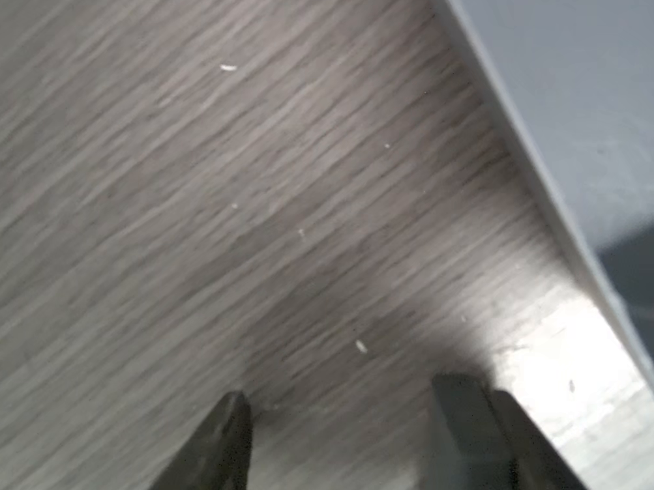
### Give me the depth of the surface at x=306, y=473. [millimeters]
109 millimeters

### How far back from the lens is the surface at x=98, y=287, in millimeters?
103 millimeters

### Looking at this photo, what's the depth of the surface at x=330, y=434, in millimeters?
106 millimeters

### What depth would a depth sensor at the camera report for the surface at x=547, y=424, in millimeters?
100 millimeters

